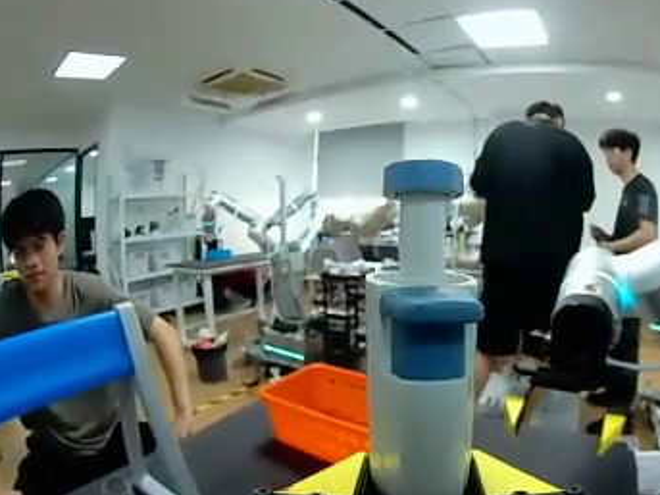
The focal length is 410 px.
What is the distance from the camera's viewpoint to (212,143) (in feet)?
17.771

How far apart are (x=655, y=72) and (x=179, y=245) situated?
5.485 m

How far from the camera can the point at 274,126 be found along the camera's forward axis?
603.8 centimetres

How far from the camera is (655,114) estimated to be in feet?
11.330

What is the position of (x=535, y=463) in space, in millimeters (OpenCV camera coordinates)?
(293, 315, 481)

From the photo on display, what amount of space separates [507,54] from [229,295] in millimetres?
3933

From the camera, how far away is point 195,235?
5162 millimetres

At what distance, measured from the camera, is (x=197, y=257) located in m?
5.274

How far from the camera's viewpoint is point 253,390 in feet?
8.488

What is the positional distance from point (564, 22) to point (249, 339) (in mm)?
3461

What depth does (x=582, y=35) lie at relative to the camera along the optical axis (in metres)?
2.417

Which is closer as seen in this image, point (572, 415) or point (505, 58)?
point (572, 415)

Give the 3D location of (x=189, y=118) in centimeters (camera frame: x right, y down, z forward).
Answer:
(-192.7, -173.9, 508.2)

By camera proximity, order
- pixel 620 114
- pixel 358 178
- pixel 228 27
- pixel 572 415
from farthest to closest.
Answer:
pixel 358 178
pixel 620 114
pixel 228 27
pixel 572 415

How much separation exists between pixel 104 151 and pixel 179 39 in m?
2.075

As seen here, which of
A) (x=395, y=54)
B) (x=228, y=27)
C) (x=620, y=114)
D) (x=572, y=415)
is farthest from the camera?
(x=620, y=114)

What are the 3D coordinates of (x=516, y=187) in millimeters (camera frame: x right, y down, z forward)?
(684, -239, 1404)

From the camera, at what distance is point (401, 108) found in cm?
505.0

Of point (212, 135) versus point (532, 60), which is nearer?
point (532, 60)

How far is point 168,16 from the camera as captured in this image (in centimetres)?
249.2

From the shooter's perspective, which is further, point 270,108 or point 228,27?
point 270,108

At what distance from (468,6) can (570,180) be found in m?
1.794

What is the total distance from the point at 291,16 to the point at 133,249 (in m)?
3.117
